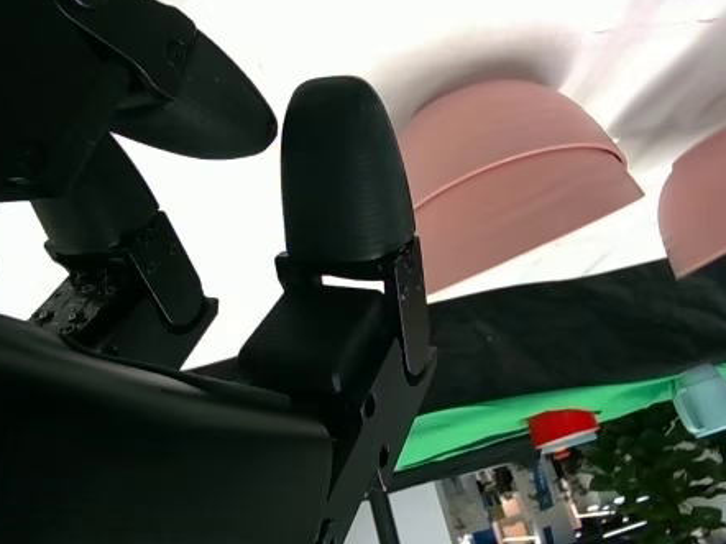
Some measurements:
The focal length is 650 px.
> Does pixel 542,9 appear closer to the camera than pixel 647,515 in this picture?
Yes
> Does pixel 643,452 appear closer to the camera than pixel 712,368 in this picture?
No
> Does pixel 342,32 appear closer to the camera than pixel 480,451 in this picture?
Yes
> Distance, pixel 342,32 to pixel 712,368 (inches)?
35
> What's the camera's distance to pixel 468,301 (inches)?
34
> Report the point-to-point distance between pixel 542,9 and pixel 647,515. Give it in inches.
152
